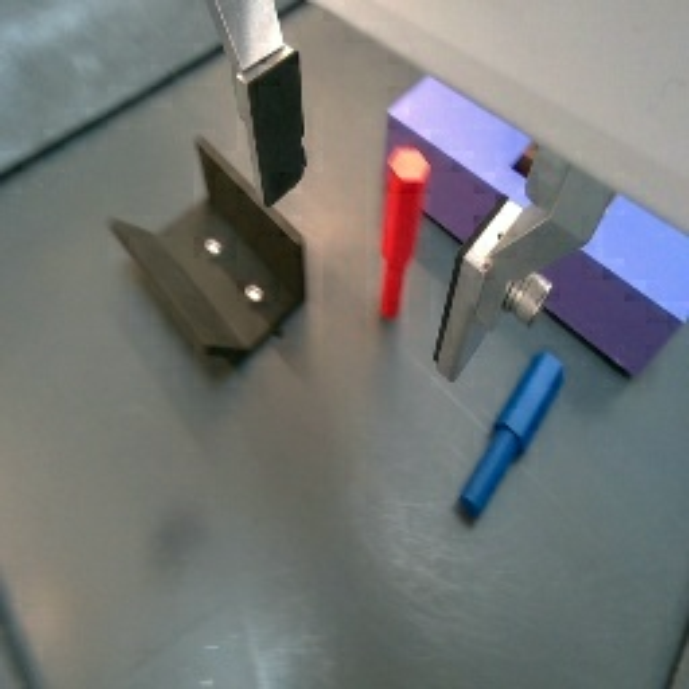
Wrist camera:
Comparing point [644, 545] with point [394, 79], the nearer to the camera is point [644, 545].
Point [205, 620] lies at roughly 227 mm from the camera.
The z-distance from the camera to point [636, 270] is 266 mm.
